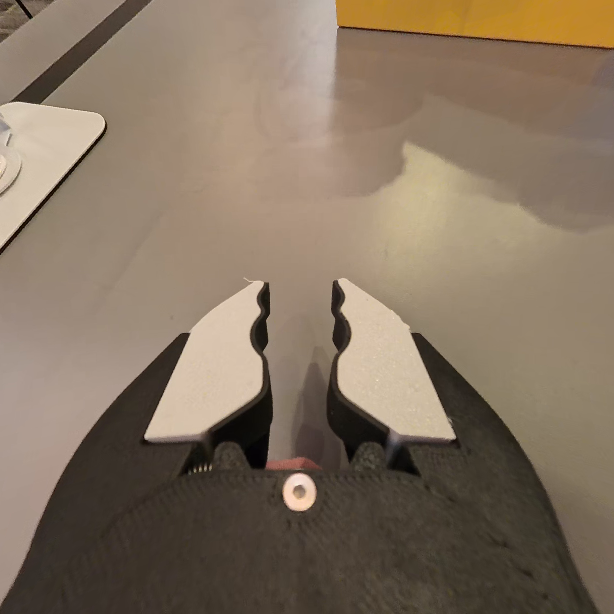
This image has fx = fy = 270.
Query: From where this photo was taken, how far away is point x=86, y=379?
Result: approx. 0.171 m
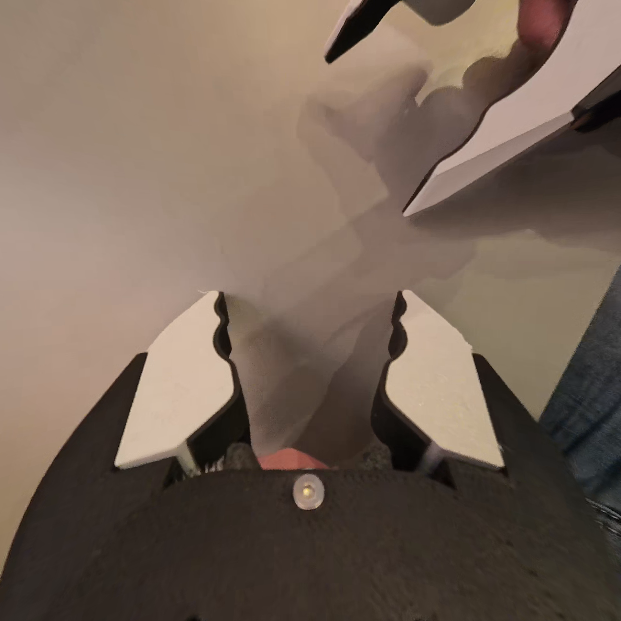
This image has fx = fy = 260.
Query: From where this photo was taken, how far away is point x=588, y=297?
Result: approx. 0.143 m
